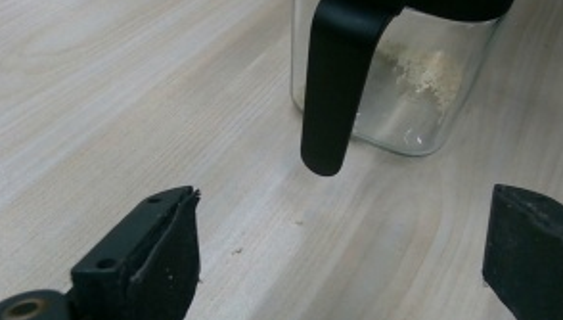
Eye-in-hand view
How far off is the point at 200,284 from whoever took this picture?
14.0 cm.
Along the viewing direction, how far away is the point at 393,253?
14.6 cm.
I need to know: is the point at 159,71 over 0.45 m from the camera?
No.
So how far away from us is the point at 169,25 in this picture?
23.2 cm.
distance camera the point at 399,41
13.4 cm.
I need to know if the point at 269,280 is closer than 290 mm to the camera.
Yes.
